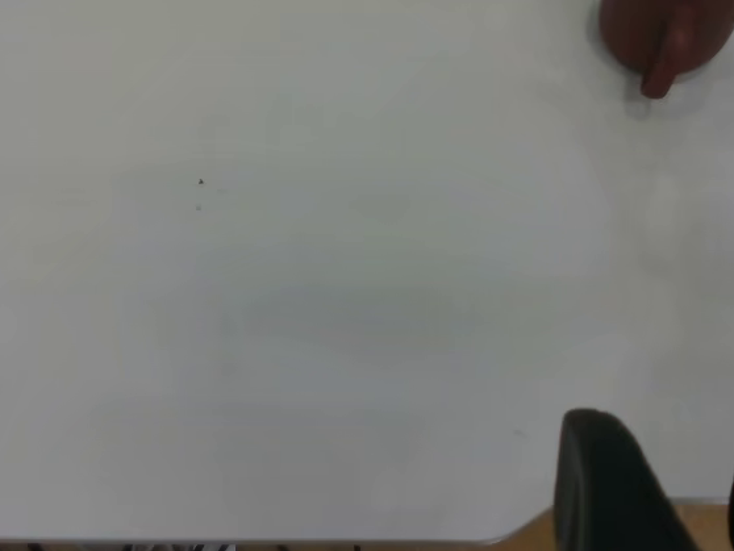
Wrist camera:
Measured from the camera, the spot at (x=422, y=62) is 58.1 centimeters away.
The additional distance from the camera to the spot at (x=695, y=143), beyond the spot at (x=117, y=412), is 8.7 centimeters.
Seen from the camera, the spot at (x=297, y=242) lies at a depth of 51.5 centimeters.
The camera's distance to the spot at (x=207, y=483) comes out to 44.9 centimeters.
The z-distance from the camera to the spot at (x=413, y=518) is 44.3 centimeters.
